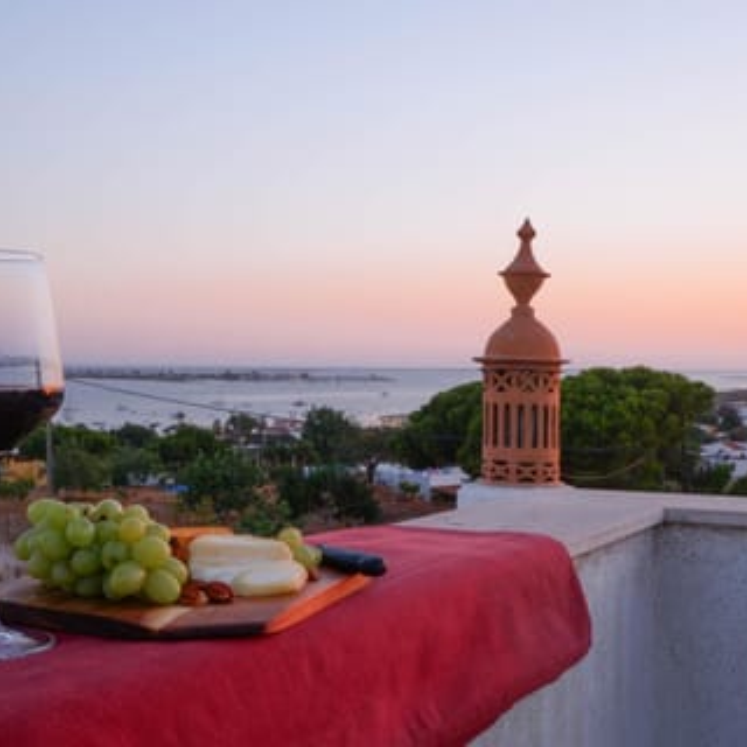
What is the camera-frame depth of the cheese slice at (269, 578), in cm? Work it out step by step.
Opposite edges: (229, 585), (309, 577)
Real span across the line of sight ~ 8.3 cm
Apparent span = sqrt((309 - 229)**2 + (585 - 577)**2) = 80 px
Focal length ~ 1120 px
Distance = focal length * real span / apparent span = 1120 * 8.3 / 80 = 116.2 cm
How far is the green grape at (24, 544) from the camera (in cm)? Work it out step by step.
Opposite edges: (26, 529), (23, 561)
Real span across the line of sight ~ 3.2 cm
Apparent span = sqrt((26 - 23)**2 + (561 - 529)**2) = 32 px
Distance = focal length * real span / apparent span = 1120 * 3.2 / 32 = 112.0 cm
